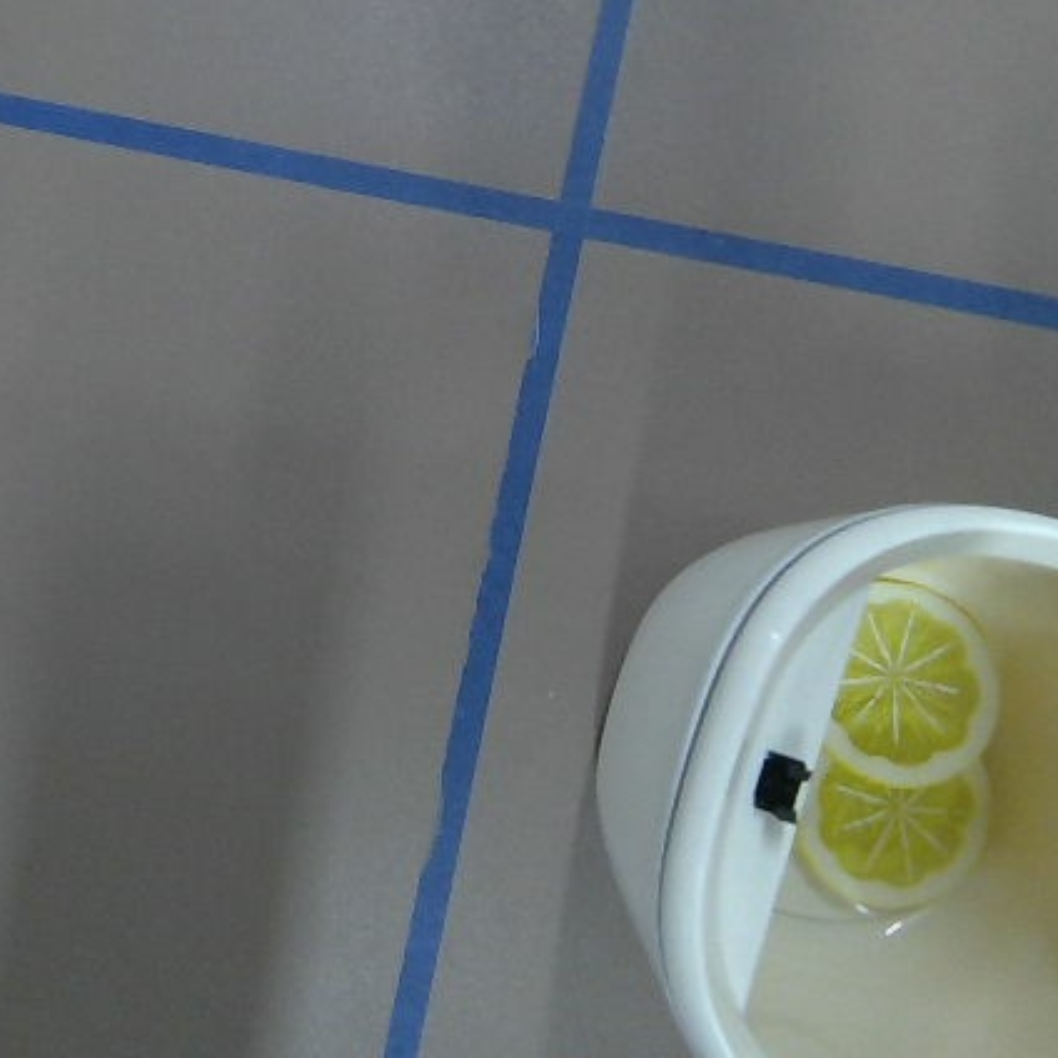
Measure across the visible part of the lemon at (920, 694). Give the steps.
Real size ≈ 5.6 cm
Edges: (892, 785), (949, 602)
Size in pixels = √((949 − 892)² + (785 − 602)²) = 192 px
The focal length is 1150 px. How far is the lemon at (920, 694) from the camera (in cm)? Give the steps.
Depth = focal length × real size / size in pixels = 1150 × 5.6 / 192 = 33.5 cm
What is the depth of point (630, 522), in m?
0.36
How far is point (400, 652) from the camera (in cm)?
36.0
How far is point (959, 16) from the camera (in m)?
0.37
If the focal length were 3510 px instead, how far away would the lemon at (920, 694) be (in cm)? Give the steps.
Depth = focal length × real size / size in pixels = 3510 × 5.6 / 192 = 102.4 cm
